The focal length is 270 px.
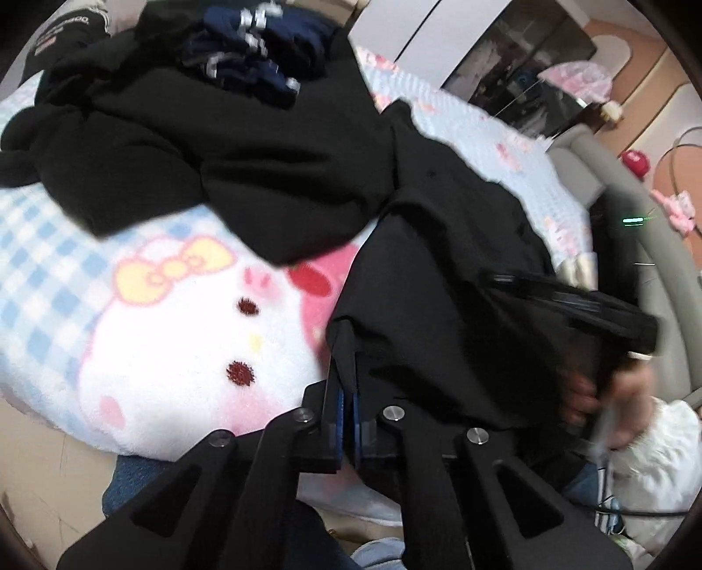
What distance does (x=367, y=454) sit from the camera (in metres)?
0.068

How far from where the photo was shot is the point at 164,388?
98 mm

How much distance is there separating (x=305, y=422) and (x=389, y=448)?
0.027 m

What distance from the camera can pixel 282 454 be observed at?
0.062 m

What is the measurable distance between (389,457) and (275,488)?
0.112ft

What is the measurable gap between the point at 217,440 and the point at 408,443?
5.6cm

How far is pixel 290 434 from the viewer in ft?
0.232

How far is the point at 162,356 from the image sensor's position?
10.2cm

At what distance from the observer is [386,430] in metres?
0.077

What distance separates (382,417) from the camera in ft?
0.260

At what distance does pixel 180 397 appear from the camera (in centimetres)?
10.0

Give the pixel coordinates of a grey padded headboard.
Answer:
(658, 262)

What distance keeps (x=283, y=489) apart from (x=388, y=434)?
38mm

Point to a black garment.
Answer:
(438, 285)

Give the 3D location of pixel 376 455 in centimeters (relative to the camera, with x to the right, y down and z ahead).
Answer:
(0.8, 4.6, 6.8)

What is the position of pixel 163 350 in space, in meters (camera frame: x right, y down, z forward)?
(-0.087, 0.026, 0.103)
